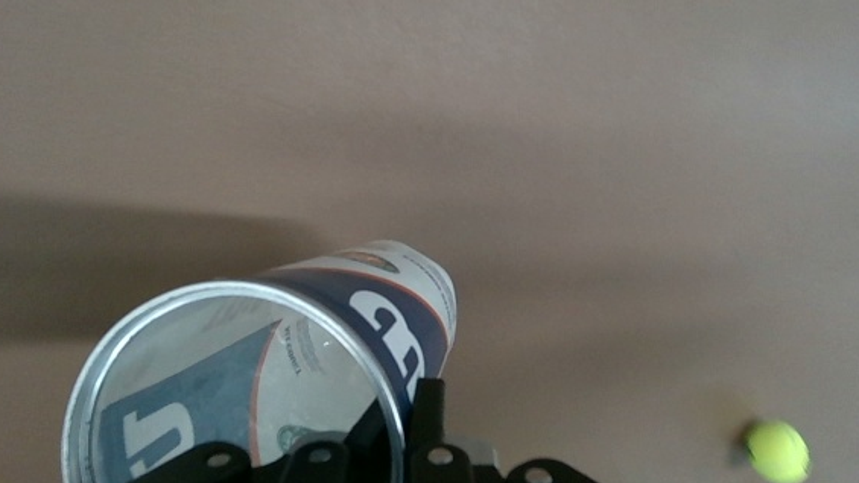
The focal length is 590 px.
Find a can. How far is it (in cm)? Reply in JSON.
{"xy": [269, 359], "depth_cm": 21.1}
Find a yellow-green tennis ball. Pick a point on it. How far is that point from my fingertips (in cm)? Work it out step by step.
Where the fingertips would meet: pixel (408, 435), depth ≈ 16.4 cm
Yellow-green tennis ball: pixel (777, 448), depth ≈ 67.8 cm
Ahead = object depth - fingertip depth = 67.8 - 16.4 = 51.4 cm
Right of the fingertips ≈ 39.6 cm
Down from the fingertips ≈ 21.2 cm
Total distance = sqrt(ahead^2 + right^2 + down^2) = sqrt(51.4^2 + 39.6^2 + 21.2^2) = 68.3 cm
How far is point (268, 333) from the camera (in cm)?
21.5
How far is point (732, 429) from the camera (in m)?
0.706
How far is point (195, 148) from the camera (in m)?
0.333
